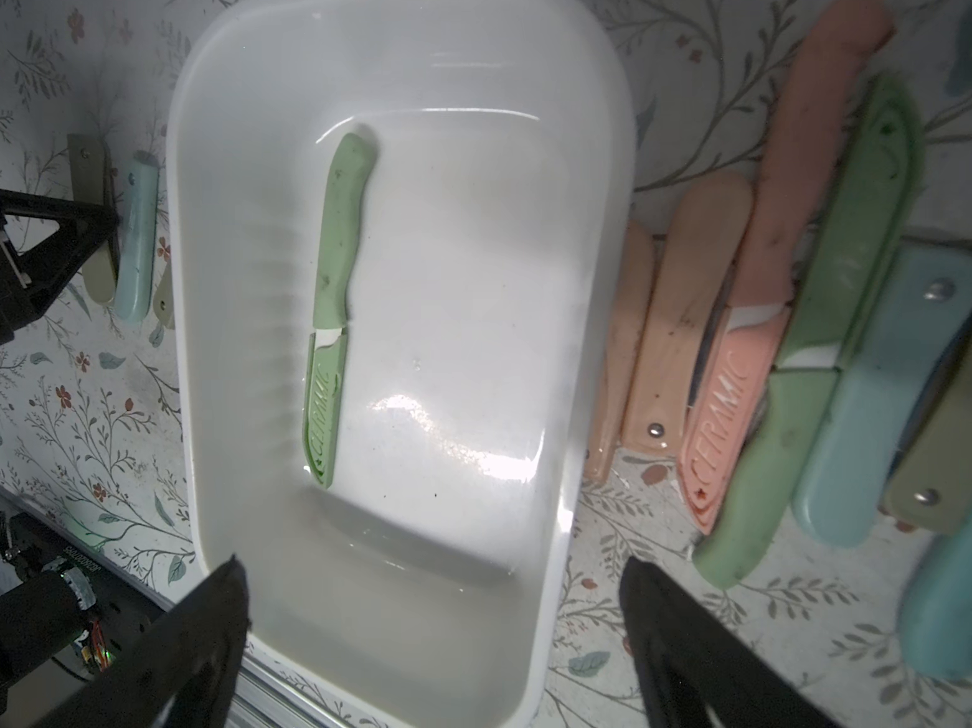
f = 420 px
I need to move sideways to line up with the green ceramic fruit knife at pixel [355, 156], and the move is 0.042 m to the left.
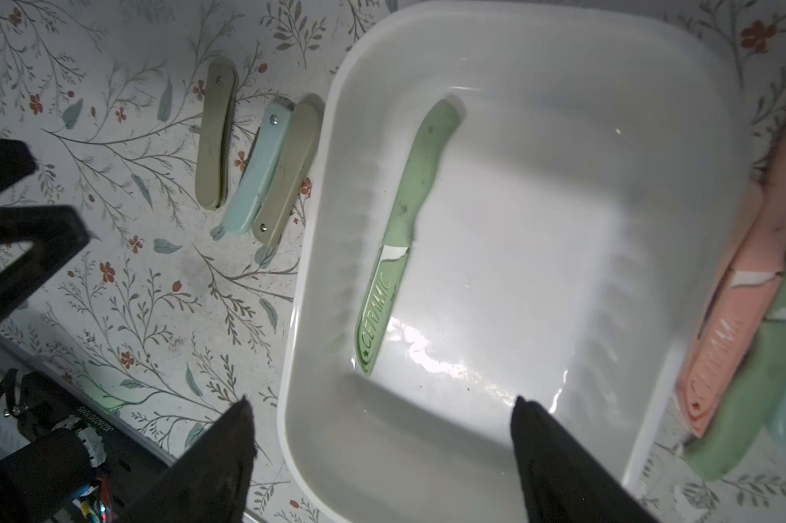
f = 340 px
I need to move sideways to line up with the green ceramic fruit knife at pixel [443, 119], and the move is 0.030 m to the right.
